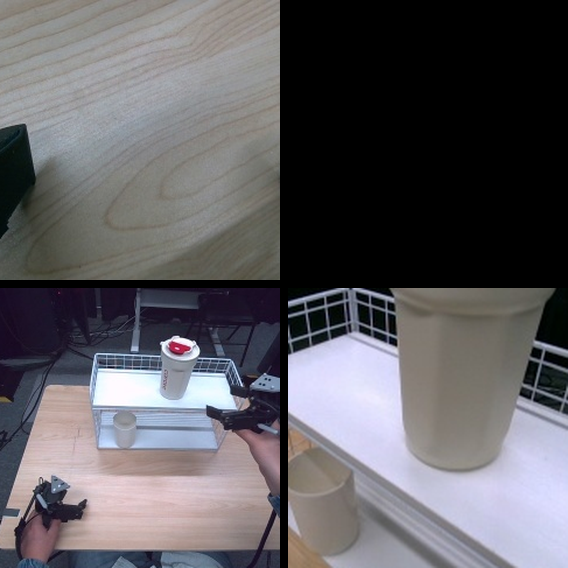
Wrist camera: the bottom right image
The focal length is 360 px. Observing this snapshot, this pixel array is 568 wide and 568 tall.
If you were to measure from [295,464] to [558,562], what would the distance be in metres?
0.28

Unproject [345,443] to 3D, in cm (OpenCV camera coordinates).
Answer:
(-6.1, 1.1, 26.1)

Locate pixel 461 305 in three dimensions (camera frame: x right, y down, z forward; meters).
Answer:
(0.015, -0.057, 0.170)

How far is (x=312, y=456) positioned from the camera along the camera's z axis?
38.0 centimetres

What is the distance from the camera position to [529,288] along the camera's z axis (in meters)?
0.17

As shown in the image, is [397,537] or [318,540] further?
[397,537]

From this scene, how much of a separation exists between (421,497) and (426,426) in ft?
0.14

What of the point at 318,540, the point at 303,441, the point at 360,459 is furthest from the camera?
the point at 303,441

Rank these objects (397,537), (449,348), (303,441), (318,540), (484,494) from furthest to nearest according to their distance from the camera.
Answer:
(303,441), (397,537), (318,540), (484,494), (449,348)

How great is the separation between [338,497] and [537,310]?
24.4cm

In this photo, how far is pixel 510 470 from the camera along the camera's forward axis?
24.5 centimetres

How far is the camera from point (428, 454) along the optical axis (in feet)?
0.78

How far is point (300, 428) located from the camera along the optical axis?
28.8cm

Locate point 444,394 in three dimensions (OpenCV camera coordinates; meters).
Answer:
(0.009, -0.018, 0.202)

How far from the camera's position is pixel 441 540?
16.18 inches

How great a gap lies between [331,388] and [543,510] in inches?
8.20

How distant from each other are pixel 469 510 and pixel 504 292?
0.397ft

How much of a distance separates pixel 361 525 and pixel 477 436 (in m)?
0.25

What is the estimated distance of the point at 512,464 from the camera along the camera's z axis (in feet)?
0.82

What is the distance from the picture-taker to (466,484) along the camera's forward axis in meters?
0.23

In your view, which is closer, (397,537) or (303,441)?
(397,537)

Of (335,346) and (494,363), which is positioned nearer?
(494,363)

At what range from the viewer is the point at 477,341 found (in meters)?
0.18
